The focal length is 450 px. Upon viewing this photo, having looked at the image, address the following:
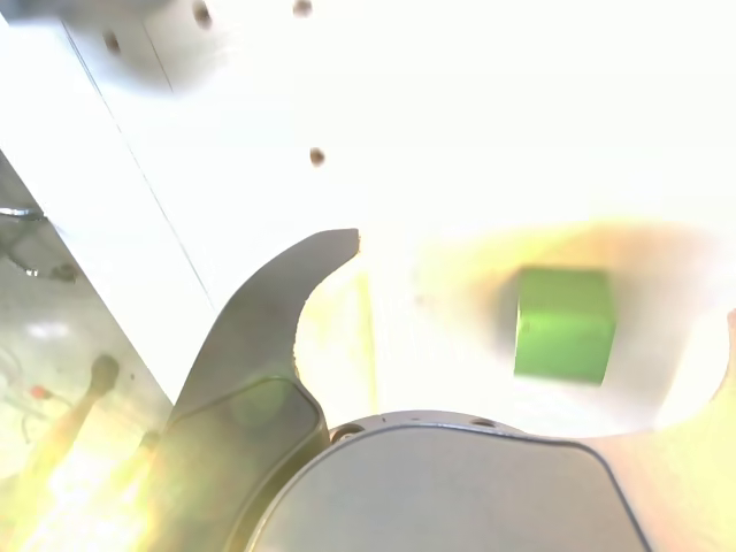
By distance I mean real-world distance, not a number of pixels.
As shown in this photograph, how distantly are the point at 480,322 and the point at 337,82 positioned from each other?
15.2 centimetres

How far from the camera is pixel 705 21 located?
0.512 feet

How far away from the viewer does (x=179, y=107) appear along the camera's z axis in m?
0.240

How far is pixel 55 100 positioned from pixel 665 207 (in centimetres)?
33.0

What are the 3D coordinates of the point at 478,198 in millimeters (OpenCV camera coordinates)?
(56, -38, 219)

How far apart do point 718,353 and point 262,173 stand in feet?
0.844

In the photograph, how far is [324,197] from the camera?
0.245 metres

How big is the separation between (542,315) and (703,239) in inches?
3.13

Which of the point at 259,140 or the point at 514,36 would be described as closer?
the point at 514,36

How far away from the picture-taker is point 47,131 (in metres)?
0.278

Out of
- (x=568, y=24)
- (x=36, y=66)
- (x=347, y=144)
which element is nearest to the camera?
(x=568, y=24)

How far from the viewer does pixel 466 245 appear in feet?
0.773

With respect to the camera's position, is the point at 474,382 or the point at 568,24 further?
the point at 474,382

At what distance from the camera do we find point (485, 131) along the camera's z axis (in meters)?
0.200

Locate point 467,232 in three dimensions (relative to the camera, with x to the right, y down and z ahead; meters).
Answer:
(0.053, -0.023, 0.232)

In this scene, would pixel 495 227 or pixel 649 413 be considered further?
pixel 649 413

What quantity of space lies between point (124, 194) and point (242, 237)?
85 millimetres

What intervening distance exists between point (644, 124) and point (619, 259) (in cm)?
6.4

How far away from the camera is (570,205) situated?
20.7 centimetres

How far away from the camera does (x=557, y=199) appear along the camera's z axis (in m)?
0.208

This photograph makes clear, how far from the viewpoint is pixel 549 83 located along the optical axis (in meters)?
0.181

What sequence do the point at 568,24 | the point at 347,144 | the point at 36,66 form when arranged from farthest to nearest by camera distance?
the point at 36,66, the point at 347,144, the point at 568,24

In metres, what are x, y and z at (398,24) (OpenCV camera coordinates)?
(0.014, -0.105, 0.186)
